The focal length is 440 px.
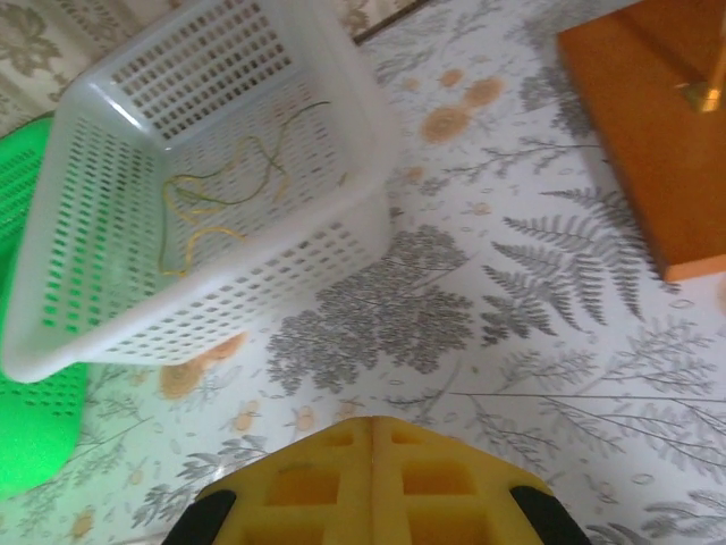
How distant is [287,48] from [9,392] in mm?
384

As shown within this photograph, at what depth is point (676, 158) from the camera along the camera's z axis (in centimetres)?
24.7

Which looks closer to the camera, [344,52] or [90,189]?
[344,52]

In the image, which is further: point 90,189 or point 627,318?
point 90,189

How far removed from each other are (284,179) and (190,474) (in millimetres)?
240

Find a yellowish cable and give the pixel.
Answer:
(217, 194)

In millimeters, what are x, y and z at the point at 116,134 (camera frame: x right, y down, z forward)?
(-255, -140, 447)

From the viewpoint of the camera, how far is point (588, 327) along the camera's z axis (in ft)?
0.781

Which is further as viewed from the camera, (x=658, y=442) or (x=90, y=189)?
(x=90, y=189)

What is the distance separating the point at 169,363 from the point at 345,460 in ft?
0.939

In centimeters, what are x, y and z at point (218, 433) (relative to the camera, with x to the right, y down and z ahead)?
(-10.0, 10.8, 29.7)

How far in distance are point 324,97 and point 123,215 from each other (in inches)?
8.45

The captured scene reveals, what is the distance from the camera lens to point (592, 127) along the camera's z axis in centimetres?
29.7

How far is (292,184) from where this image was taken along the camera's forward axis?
1.253ft

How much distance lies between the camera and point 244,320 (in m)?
0.302

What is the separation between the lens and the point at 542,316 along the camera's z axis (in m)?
0.251

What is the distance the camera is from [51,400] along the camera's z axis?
12.53 inches

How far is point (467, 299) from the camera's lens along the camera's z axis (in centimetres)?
27.4
